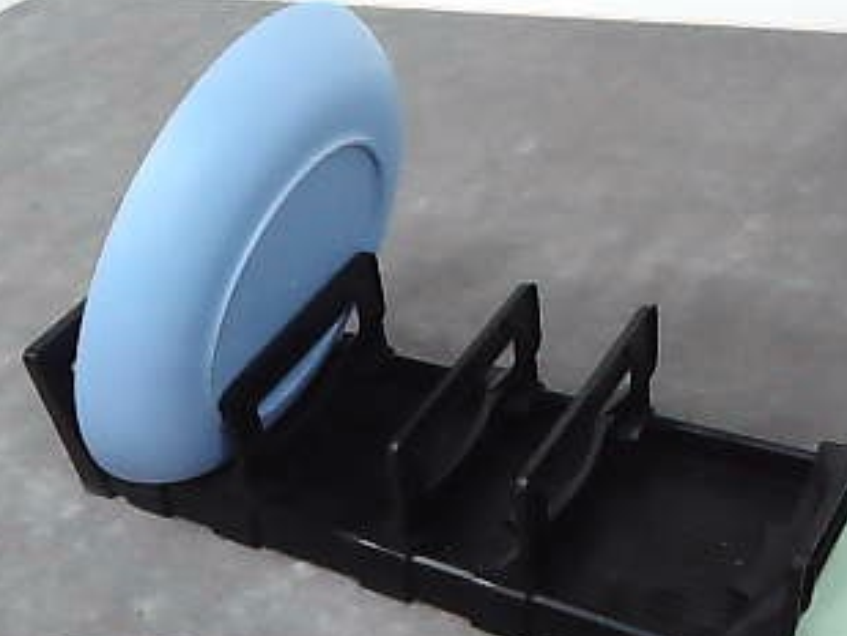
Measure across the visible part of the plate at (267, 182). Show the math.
True size ≈ 18.4 cm
Edge pixels: (86, 442), (375, 42)
Size in pixels = √((375 - 86)² + (442 - 42)²) = 493 px
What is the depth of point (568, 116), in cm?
72.5
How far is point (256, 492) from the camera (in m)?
0.500
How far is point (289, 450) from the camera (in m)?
0.524
